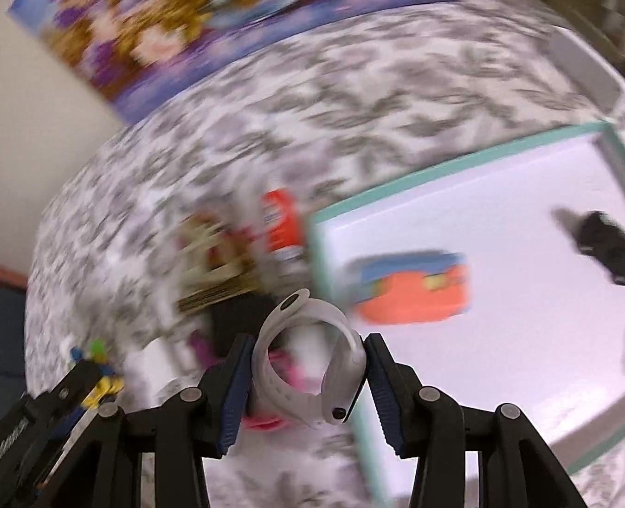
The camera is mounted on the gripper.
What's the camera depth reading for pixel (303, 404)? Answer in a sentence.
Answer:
The depth at pixel (303, 404) is 11.3 cm.
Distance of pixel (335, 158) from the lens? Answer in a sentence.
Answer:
Along the camera's viewing axis, pixel (335, 158) is 23.3 cm out.
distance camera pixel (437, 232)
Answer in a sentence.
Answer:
As far as I can tell, pixel (437, 232) is 18.7 cm from the camera.
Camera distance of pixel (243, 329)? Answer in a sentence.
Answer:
As far as I can tell, pixel (243, 329) is 19.0 cm from the camera.
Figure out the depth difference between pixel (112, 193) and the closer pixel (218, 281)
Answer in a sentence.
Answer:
The camera's distance to pixel (112, 193) is greater than its distance to pixel (218, 281) by 16.2 cm.
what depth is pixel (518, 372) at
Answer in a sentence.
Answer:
Pixel (518, 372) appears at a camera distance of 14.1 cm.
